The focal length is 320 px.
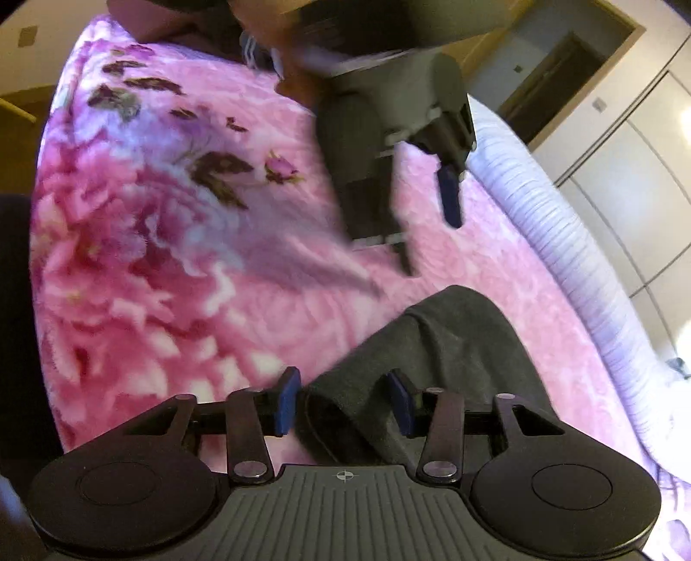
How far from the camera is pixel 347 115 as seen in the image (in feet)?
0.310

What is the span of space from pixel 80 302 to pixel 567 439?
6.62 inches

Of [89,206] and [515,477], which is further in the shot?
[89,206]

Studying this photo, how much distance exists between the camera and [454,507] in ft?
0.141

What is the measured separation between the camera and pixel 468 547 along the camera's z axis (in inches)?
1.34

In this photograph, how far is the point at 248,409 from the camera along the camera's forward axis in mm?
78

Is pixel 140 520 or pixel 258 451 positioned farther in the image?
pixel 258 451

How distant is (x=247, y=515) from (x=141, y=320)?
0.102 meters

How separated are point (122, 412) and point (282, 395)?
6.3 cm

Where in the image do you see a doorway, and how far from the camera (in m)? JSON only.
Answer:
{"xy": [556, 73], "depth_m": 1.383}

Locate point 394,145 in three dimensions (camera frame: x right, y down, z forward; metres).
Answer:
(0.017, -0.057, 0.107)

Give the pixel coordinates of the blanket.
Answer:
[181,241]

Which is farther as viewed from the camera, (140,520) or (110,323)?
(110,323)

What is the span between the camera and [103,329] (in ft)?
0.328

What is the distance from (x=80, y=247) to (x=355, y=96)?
0.134 m

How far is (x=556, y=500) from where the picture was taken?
0.127ft

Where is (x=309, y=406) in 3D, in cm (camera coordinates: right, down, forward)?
(-1.4, 3.9, 11.1)

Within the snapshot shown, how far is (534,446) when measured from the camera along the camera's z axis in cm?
5.5

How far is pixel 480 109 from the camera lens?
626 mm
